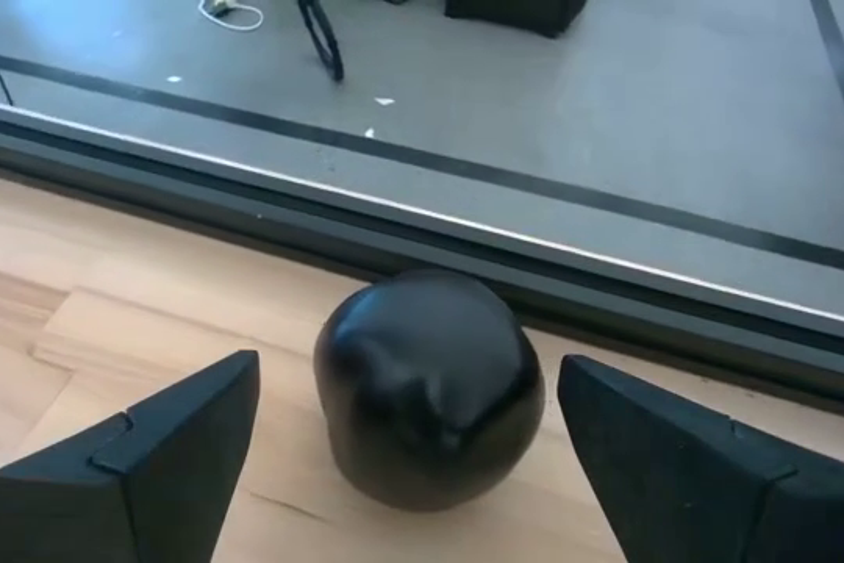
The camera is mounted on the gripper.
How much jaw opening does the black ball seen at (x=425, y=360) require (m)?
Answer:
0.052 m.
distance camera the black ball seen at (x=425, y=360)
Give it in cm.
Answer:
11.2 cm.
